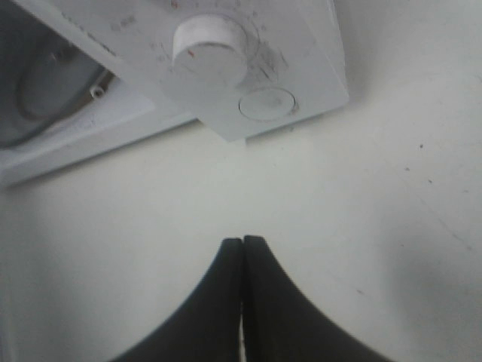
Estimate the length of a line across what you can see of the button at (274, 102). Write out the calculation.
Actual size ≈ 3.5 cm
Endpoints: (240, 110), (293, 99)
Size in the image = √((293 − 240)² + (110 − 99)²) = 54 px
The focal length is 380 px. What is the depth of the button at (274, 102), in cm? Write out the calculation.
Depth = focal length × actual size / size in the image = 380 × 3.5 / 54 = 24.6 cm
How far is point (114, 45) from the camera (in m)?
0.19
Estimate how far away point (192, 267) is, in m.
0.27
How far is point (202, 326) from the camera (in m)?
0.07
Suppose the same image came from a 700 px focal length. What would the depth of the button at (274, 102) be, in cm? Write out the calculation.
Depth = focal length × actual size / size in the image = 700 × 3.5 / 54 = 45.4 cm
